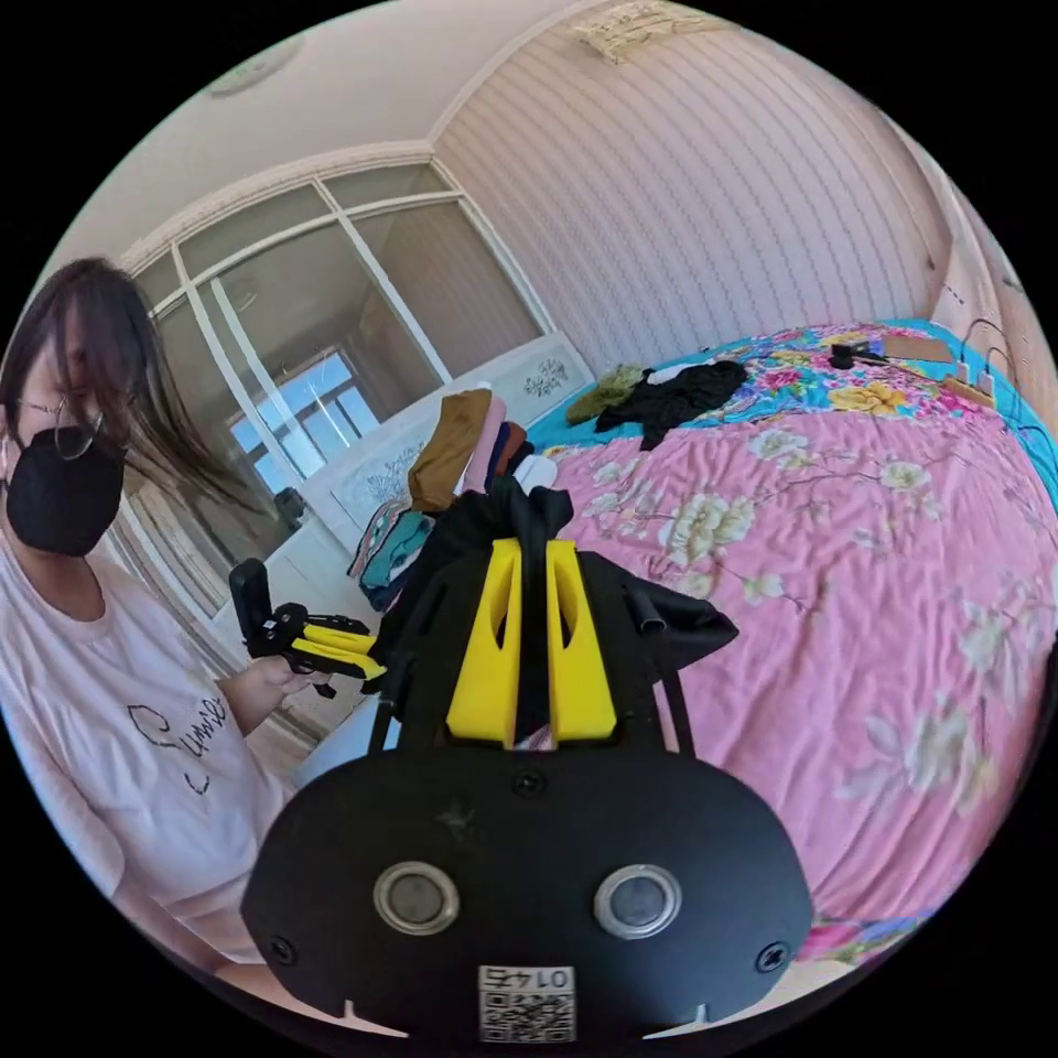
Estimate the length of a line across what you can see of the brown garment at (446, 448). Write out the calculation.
Actual size ~ 36.6 cm
Edge pixels: (420, 511), (471, 390)
Apparent size = sqrt((471 - 420)**2 + (511 - 390)**2) = 131 px
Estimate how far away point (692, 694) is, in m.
0.287
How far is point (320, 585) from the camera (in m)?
1.345
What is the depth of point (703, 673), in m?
0.297
